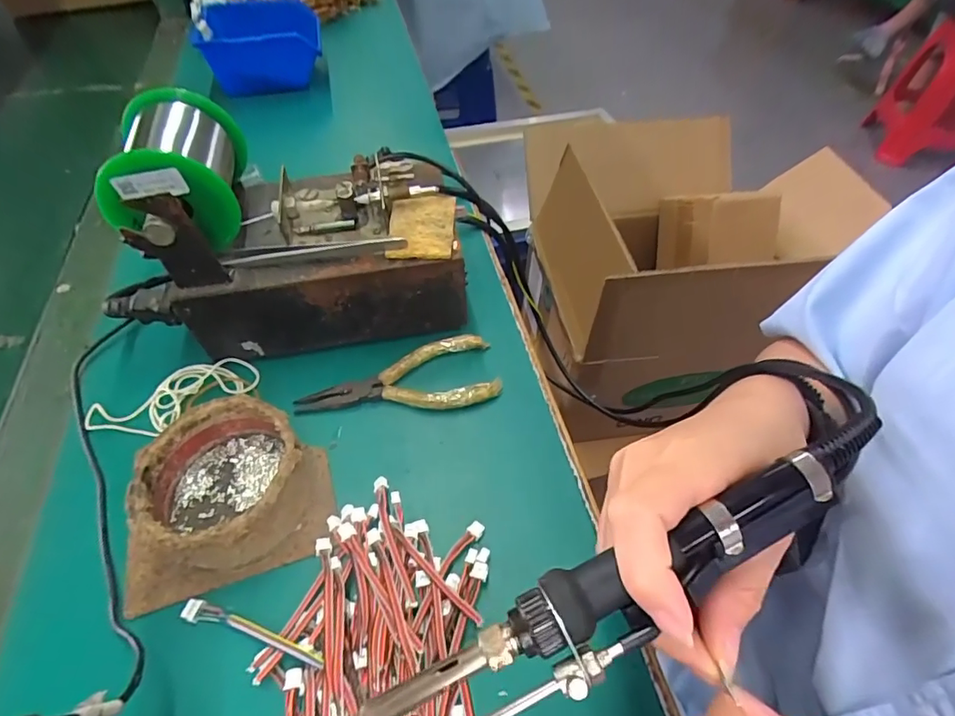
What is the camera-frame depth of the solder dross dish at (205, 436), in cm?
27.7
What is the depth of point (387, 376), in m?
0.330
